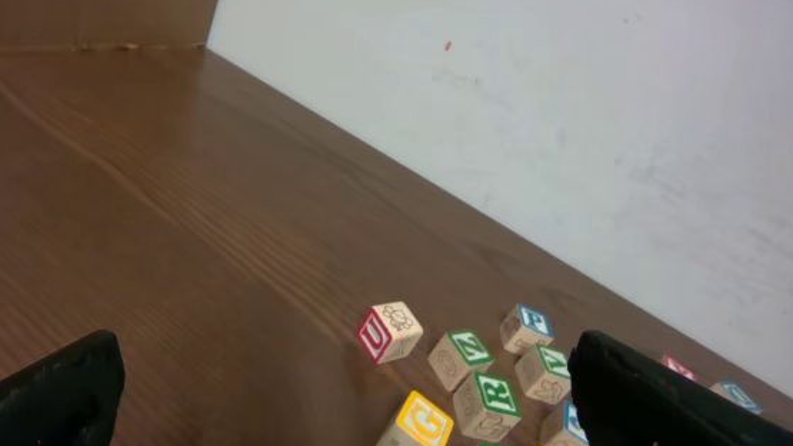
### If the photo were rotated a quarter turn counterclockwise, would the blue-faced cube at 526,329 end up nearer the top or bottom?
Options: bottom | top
top

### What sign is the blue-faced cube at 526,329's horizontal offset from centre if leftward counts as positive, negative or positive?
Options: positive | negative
negative

